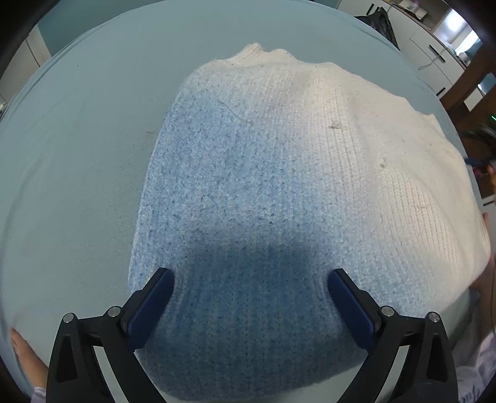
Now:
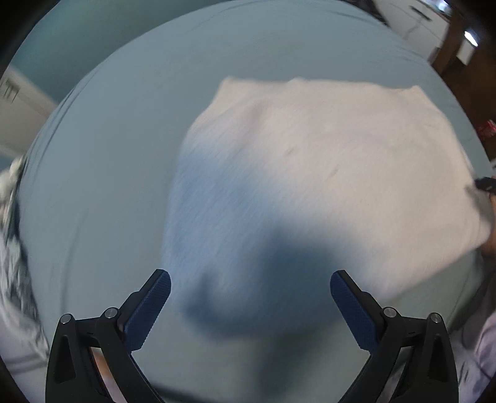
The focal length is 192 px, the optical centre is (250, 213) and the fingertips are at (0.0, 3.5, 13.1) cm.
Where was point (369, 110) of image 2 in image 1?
[400, 118]
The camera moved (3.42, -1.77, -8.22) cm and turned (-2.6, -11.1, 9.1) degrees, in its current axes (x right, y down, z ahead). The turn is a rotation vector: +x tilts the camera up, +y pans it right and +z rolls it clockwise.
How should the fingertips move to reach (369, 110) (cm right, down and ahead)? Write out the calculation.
Same point in image 1: (400, 118)
Lens distortion: too large to triangulate
Depth ~ 20.2 cm
Right of the camera ~ 16.7 cm
Down from the camera ~ -14.4 cm
From the fingertips = (right, down, depth) - fingertips = (16.7, -14.4, 20.2) - (0.0, 3.5, 13.1) = (16.7, -17.9, 7.1) cm
Would closing now pinch that exact spot? no
